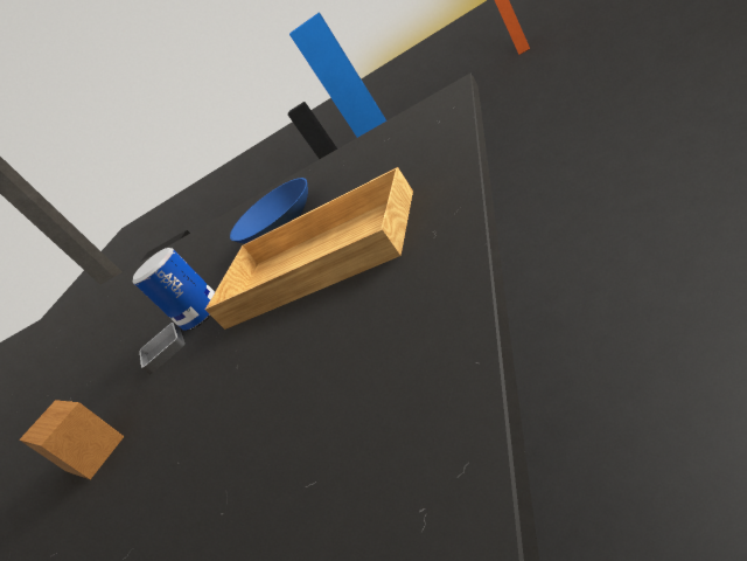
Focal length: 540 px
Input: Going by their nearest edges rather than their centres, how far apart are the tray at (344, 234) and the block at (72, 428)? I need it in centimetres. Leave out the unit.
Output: 18.1
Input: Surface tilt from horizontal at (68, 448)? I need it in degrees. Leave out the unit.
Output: 90
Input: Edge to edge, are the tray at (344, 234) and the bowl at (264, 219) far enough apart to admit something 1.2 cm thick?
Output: Yes
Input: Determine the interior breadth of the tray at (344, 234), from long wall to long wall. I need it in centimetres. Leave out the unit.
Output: 14.5
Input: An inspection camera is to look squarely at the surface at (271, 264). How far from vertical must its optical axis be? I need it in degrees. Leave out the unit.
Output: 1
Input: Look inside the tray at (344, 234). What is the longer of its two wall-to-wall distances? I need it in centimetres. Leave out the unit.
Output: 28.1
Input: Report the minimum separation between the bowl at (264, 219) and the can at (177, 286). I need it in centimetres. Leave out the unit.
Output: 9.0
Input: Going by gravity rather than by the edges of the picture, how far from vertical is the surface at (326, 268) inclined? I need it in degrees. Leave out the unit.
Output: 0
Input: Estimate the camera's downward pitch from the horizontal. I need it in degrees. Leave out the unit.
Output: 28
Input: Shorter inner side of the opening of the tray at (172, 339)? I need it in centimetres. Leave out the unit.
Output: 6.0
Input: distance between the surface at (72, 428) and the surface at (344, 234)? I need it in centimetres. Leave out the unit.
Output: 41.2
